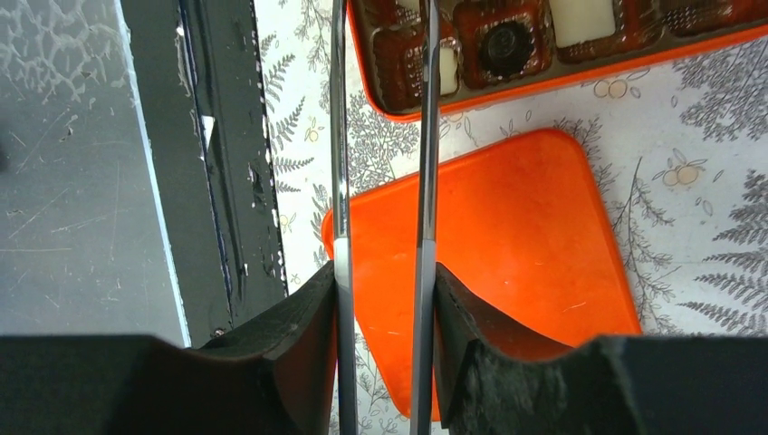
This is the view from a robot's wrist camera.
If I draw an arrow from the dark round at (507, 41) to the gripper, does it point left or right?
left
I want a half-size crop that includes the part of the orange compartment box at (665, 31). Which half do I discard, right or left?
left
